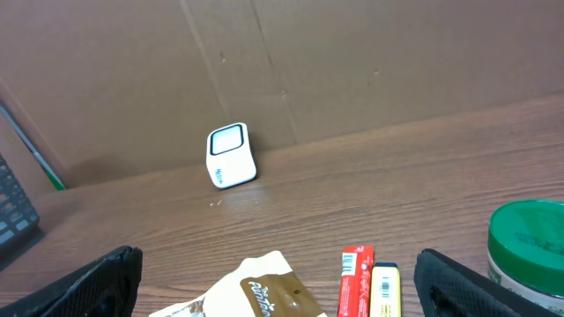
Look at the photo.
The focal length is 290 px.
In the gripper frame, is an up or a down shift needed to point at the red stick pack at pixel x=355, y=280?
down
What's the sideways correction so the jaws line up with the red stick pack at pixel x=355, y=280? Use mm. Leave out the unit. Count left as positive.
-73
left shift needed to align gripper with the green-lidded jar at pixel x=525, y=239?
no
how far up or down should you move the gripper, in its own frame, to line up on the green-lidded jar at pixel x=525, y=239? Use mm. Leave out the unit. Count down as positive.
50
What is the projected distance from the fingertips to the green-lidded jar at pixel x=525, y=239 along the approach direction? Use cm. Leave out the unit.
7.0
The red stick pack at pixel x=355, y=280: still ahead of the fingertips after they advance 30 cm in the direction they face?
no
